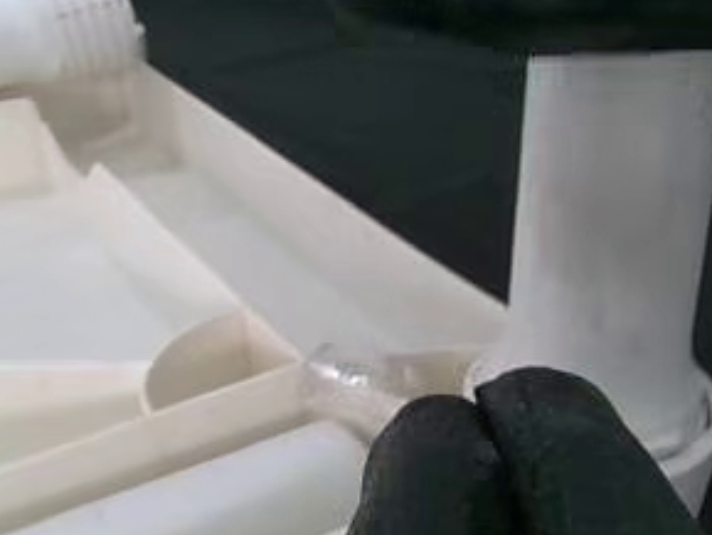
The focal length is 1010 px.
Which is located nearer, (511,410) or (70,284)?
(511,410)

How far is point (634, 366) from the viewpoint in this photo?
196 mm

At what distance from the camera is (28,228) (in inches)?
14.06

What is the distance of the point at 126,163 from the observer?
41.1cm

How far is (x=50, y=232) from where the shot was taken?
353mm

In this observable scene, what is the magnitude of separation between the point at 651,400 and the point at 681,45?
0.253 ft

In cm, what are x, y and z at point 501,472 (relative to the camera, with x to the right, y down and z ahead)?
(1.1, 1.6, 7.7)

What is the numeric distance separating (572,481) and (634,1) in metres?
0.09

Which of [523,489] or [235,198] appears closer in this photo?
[523,489]

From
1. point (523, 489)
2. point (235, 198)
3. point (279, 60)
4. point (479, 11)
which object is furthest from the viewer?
point (279, 60)

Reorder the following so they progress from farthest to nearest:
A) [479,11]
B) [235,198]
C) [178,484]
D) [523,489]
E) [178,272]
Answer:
[235,198], [178,272], [178,484], [479,11], [523,489]

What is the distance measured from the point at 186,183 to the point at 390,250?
140mm

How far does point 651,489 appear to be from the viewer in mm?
71

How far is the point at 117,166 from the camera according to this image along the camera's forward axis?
0.41 m

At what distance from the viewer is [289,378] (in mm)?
214

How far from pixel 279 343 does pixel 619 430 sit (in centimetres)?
14.8

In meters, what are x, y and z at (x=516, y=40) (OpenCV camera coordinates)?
(0.024, -0.033, 0.152)

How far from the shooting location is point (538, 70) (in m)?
0.18

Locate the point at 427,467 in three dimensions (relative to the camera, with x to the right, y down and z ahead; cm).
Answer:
(0.6, 1.6, 7.8)

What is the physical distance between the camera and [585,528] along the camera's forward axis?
66 millimetres

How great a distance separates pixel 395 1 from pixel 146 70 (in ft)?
0.89

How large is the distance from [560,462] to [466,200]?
0.33 m

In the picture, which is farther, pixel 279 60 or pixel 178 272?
pixel 279 60
